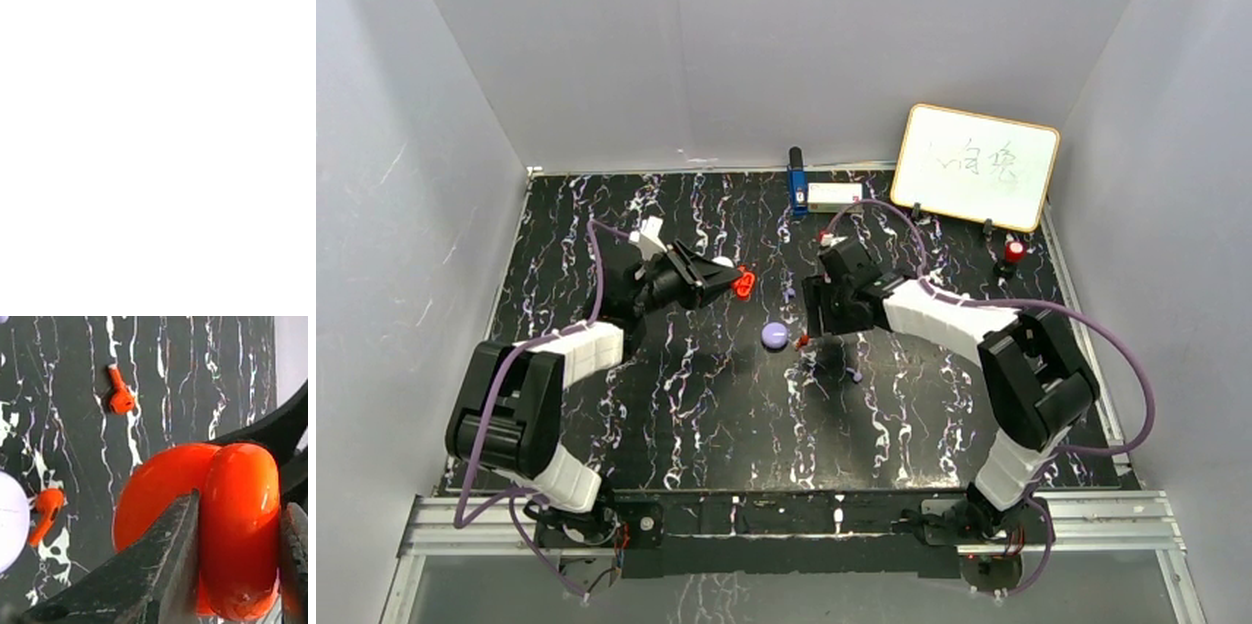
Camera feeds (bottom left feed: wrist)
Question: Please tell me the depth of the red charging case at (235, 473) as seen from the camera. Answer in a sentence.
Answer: The estimated depth of the red charging case at (235, 473) from the camera is 13.8 centimeters.

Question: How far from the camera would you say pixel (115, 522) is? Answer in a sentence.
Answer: Pixel (115, 522) has a depth from the camera of 16.3 centimeters.

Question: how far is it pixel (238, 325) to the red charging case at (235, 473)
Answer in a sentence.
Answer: Pixel (238, 325) and the red charging case at (235, 473) sit about 49.2 centimeters from each other.

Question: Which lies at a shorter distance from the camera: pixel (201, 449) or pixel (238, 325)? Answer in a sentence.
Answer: Of pixel (201, 449) and pixel (238, 325), the one in front from the camera's view is pixel (201, 449).

